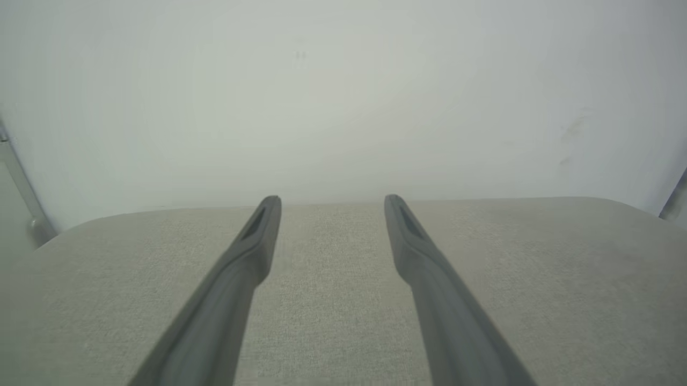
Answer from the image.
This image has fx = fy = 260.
<question>Work out whether point (617, 372) or point (318, 78) is the more distant one.</question>
<answer>Point (318, 78)</answer>
<question>how far away is point (558, 315) from the camera in this shot</question>
<answer>26 centimeters</answer>
<question>depth from camera for point (347, 200)</question>
<answer>70 centimeters</answer>
<question>What depth would a depth sensor at the camera report for point (348, 133)?</question>
<answer>63 centimeters</answer>
<question>Find the distance between point (305, 175) and the camera.</question>
<answer>66 centimeters</answer>
